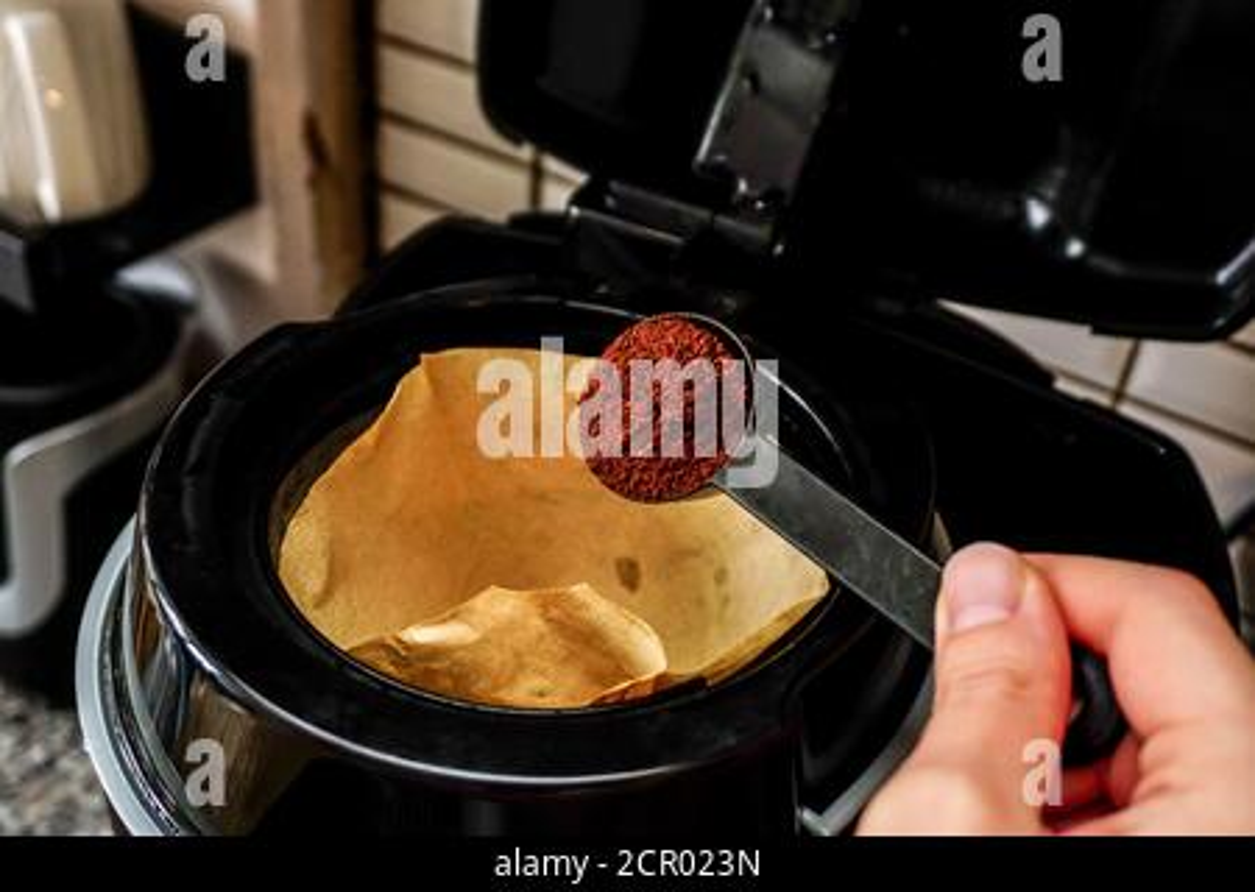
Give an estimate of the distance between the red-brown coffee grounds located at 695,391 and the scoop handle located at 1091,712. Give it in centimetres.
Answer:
9.9 cm
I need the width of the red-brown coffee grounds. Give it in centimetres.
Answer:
3.8 cm
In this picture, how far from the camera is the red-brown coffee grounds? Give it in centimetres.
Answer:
43.6 cm
